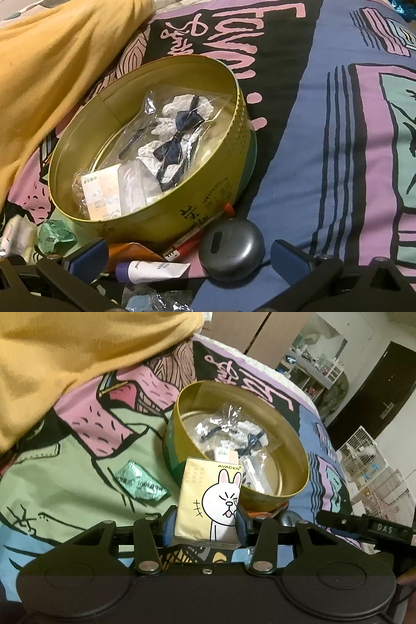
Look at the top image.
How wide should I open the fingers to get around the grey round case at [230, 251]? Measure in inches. 2.4 in
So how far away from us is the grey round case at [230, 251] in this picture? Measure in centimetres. 21.2 cm
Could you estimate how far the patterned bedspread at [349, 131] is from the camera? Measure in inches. 9.7 in
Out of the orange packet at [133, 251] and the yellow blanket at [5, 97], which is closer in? the orange packet
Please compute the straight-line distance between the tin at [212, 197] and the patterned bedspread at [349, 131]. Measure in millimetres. 172 mm
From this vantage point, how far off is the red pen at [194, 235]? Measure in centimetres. 24.8 cm
